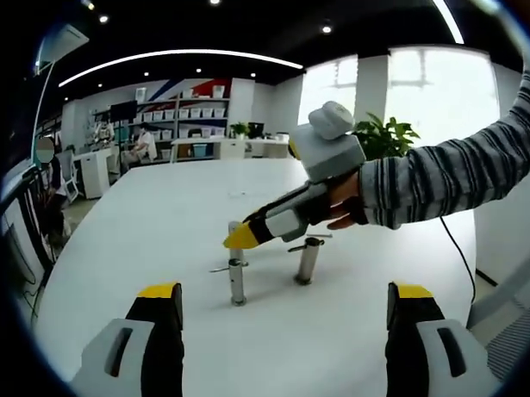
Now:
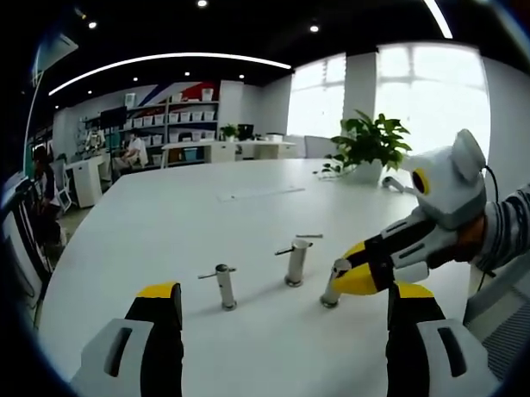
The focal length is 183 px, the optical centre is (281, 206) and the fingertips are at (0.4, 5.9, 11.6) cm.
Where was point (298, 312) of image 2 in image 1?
[307, 310]
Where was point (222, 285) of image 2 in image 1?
[234, 280]
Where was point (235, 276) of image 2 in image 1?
[246, 272]
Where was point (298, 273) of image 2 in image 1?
[309, 271]
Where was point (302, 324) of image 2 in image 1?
[309, 322]
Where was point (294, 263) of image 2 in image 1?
[305, 261]
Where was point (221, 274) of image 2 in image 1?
[233, 268]
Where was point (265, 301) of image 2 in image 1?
[275, 298]
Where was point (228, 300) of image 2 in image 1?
[238, 296]
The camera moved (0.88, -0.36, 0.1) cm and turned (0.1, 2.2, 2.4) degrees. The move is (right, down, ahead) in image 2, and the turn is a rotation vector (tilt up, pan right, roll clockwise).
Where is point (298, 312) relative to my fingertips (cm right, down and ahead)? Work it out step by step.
Same point in image 1: (307, 310)
Lens distortion: too large to triangulate
Depth ≈ 18.9 cm
Right of the camera ≈ 2.0 cm
Down from the camera ≈ 12.5 cm
From the fingertips = (right, down, depth) − fingertips = (2.0, 12.5, 18.9) − (0.4, 5.9, 11.6) = (1.6, 6.6, 7.3) cm
Between the fingers? no
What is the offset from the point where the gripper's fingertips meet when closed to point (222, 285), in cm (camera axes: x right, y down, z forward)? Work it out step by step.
Same point in image 1: (234, 280)
Lens distortion: too large to triangulate
Depth ≈ 16.6 cm
Right of the camera ≈ -5.9 cm
Down from the camera ≈ 8.1 cm
From the fingertips = (right, down, depth) − fingertips = (-5.9, 8.1, 16.6) − (0.4, 5.9, 11.6) = (-6.3, 2.2, 5.0) cm
Between the fingers? no
